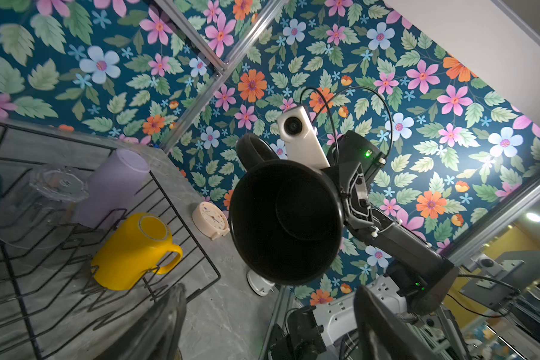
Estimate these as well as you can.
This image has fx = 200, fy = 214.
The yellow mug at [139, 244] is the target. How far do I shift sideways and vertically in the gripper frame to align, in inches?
8 inches to the left and 5 inches down

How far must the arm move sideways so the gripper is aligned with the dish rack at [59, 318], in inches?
11 inches to the left

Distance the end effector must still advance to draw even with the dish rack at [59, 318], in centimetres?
roughly 11 centimetres

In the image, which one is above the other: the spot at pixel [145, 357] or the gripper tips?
the gripper tips

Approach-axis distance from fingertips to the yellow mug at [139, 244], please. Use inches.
roughly 7 inches

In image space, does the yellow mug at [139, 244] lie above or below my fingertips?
above

